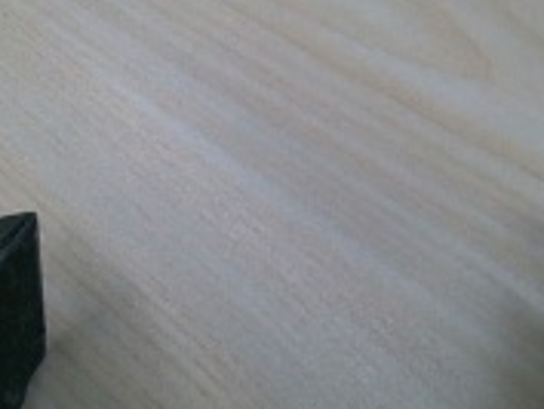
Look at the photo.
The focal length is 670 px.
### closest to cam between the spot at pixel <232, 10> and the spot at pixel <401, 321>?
The spot at pixel <401, 321>

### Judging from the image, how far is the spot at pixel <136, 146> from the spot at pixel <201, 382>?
About 1.8 in

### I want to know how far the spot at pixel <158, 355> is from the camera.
About 4.0 in

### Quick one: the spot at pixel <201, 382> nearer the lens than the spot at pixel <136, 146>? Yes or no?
Yes

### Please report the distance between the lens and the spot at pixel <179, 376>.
About 3.9 in

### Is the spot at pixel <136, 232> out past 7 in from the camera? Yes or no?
No

